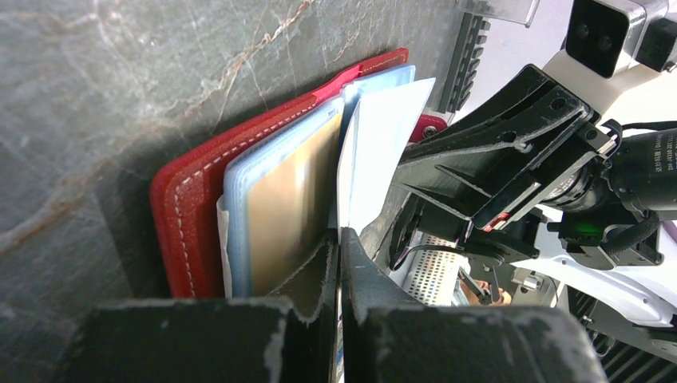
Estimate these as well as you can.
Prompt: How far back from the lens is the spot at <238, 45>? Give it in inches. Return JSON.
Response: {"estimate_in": 3.0}

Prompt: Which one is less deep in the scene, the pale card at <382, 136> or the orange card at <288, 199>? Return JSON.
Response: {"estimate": "orange card"}

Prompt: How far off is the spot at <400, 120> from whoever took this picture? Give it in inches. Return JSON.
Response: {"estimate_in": 6.7}

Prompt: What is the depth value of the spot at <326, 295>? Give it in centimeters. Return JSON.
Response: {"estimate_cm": 8.0}

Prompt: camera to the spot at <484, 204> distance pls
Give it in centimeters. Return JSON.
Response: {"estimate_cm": 23.5}

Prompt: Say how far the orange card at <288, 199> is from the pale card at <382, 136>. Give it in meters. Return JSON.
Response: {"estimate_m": 0.076}

